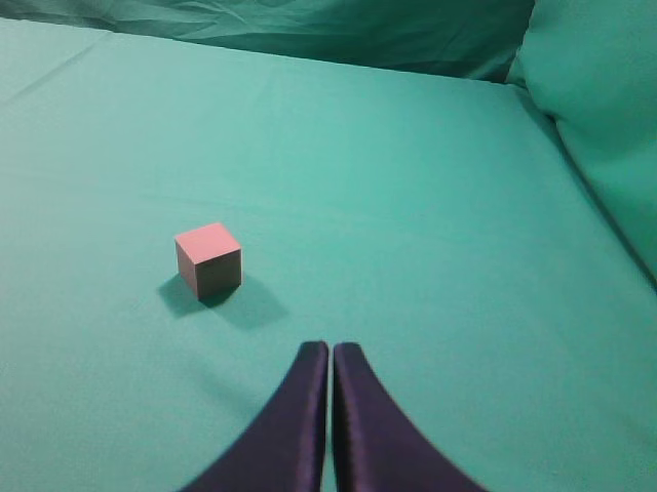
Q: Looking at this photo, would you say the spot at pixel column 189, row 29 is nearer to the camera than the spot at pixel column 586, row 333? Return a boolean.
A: False
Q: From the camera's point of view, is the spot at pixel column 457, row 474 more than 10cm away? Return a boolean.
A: False
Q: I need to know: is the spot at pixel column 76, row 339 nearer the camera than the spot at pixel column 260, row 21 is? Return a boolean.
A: True
